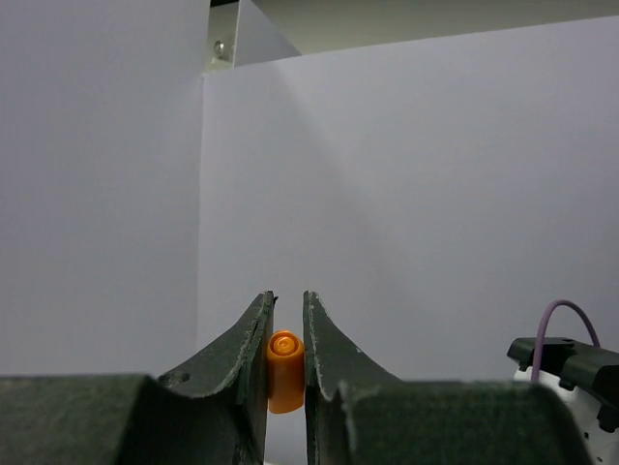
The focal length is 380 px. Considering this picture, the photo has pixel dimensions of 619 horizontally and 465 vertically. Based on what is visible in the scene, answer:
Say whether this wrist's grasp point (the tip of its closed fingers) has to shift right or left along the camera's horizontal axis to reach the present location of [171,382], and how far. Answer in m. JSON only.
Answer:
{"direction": "left", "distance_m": 0.018}

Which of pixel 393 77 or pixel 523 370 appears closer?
pixel 523 370

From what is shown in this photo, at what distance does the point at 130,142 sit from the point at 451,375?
0.781 meters

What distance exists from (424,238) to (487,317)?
0.190m

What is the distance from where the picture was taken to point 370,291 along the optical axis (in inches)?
31.43

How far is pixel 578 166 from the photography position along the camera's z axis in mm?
645

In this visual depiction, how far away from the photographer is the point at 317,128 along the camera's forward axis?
0.828 m

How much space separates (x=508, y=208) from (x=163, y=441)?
2.476 ft

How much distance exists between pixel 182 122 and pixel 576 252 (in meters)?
0.851

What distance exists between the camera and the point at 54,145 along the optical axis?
23.49 inches

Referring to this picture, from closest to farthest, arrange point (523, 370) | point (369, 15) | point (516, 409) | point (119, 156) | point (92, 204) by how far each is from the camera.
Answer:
point (516, 409)
point (523, 370)
point (92, 204)
point (119, 156)
point (369, 15)

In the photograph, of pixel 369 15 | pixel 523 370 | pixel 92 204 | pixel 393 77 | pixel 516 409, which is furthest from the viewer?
pixel 369 15

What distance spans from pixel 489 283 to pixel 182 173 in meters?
0.704

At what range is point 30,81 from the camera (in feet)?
1.831

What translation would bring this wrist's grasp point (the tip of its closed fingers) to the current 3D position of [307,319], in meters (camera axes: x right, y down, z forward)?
(0.006, 0.000, -0.036)

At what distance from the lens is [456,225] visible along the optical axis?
0.727 m

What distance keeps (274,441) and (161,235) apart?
0.550 meters

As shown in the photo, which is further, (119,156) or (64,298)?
(119,156)

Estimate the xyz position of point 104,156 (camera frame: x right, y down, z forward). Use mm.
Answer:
(-385, -144, 683)

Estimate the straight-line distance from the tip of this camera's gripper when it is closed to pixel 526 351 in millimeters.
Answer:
370

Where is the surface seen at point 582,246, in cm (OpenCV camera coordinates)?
(46.8, 1.9, 65.4)

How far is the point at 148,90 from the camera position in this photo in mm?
772

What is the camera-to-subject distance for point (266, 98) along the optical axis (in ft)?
2.866

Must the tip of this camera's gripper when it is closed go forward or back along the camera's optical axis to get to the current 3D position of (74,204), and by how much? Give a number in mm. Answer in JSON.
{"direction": "forward", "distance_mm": 487}

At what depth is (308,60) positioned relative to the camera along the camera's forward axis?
828mm

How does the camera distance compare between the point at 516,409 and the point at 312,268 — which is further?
the point at 312,268

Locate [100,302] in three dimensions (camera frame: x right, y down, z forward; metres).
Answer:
(-0.397, 0.124, 0.690)
